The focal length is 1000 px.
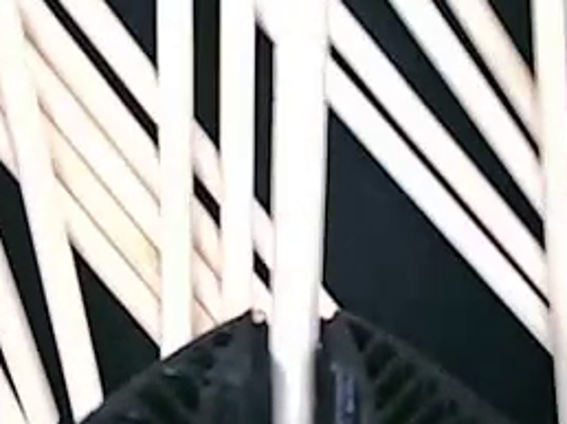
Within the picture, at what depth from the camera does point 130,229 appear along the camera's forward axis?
18.2 centimetres

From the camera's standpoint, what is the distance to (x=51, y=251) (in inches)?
7.12

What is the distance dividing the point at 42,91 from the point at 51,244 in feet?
0.09

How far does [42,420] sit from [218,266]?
0.141ft

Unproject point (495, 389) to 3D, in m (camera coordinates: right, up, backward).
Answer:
(0.042, -0.036, -0.196)

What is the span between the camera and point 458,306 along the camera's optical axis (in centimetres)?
19.2

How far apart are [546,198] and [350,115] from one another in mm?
40

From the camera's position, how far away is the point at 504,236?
0.19 m

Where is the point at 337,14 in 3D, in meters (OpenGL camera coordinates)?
(0.009, 0.035, -0.174)

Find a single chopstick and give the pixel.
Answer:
[304, 34]

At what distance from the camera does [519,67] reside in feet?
0.59

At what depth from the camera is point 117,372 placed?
0.625 feet

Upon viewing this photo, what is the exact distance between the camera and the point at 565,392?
19.4 centimetres

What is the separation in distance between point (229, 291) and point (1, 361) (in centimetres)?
4.4

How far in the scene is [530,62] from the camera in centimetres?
18.0
